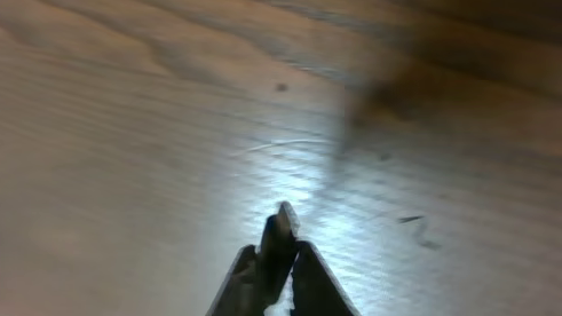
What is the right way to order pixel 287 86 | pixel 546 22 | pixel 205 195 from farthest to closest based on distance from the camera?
pixel 205 195
pixel 287 86
pixel 546 22

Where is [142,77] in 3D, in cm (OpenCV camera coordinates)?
(-5.6, -3.3, 14.7)

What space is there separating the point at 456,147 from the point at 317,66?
51 millimetres

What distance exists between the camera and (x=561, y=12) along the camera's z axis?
0.099 metres

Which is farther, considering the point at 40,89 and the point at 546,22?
the point at 40,89

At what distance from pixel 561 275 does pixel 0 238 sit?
0.872 ft

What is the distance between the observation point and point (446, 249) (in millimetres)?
128

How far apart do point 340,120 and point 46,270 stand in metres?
0.186

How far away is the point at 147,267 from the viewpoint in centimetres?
17.8

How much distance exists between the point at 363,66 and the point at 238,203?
0.234 feet

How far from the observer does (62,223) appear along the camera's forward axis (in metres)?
0.189

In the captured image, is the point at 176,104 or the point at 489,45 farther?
the point at 176,104

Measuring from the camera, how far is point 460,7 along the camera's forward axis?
0.349 feet

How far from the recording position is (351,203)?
0.442 feet

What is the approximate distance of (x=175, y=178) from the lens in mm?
157

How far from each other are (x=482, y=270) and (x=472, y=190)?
28 millimetres

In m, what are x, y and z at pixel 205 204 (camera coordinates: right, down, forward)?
(-0.032, 0.019, 0.155)

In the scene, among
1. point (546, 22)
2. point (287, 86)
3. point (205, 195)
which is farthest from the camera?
point (205, 195)

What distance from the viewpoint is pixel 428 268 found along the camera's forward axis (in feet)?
0.435

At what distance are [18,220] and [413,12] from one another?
0.220 m

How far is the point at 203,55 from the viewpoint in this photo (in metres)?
0.136

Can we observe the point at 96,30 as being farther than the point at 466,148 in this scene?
Yes

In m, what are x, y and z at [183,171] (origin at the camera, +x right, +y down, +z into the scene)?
(-0.041, 0.005, 0.154)
